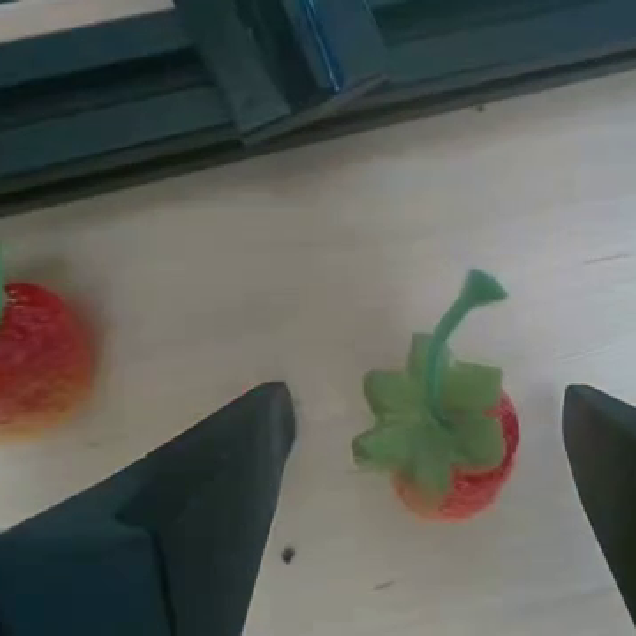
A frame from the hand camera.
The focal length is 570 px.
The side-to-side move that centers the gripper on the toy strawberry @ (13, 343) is 0.068 m to the left.
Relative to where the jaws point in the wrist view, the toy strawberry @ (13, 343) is 0.021 m up.
